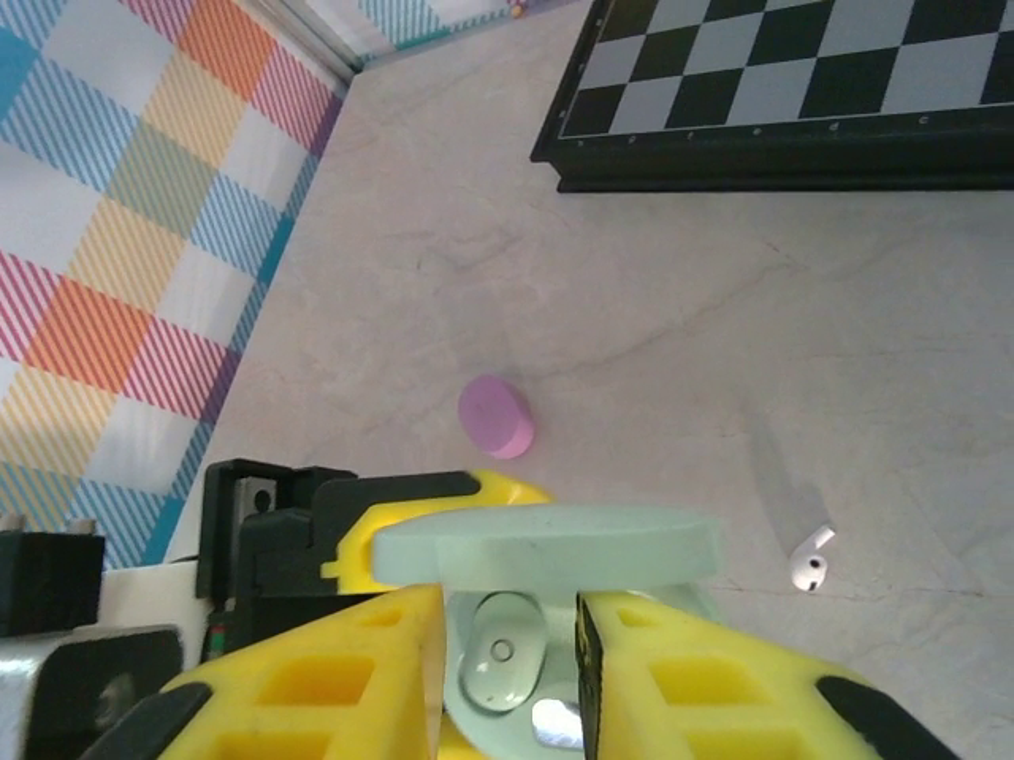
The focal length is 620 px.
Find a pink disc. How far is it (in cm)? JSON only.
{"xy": [495, 415], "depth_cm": 40.2}
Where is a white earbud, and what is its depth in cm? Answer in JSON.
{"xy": [808, 566], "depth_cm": 27.9}
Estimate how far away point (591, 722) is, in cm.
7.9
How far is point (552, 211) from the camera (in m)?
0.473
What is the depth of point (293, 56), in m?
0.740
